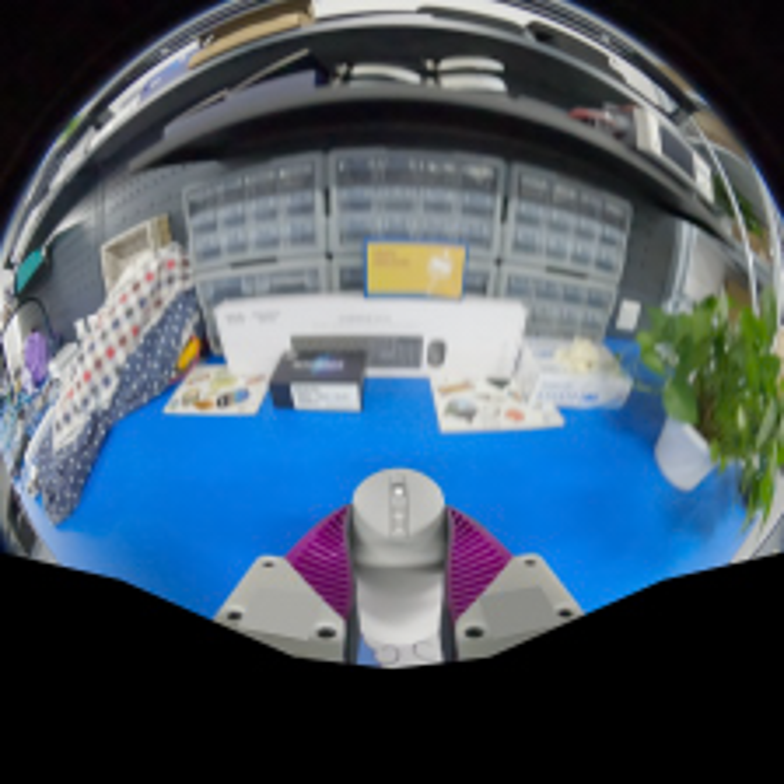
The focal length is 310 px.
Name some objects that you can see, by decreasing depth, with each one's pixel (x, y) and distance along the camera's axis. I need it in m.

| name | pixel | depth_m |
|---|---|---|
| illustrated paper card | [211, 390] | 0.497 |
| white keyboard box | [400, 337] | 0.486 |
| illustrated paper card | [463, 404] | 0.472 |
| white tissue box | [540, 376] | 0.437 |
| illustrated paper card | [393, 267] | 0.420 |

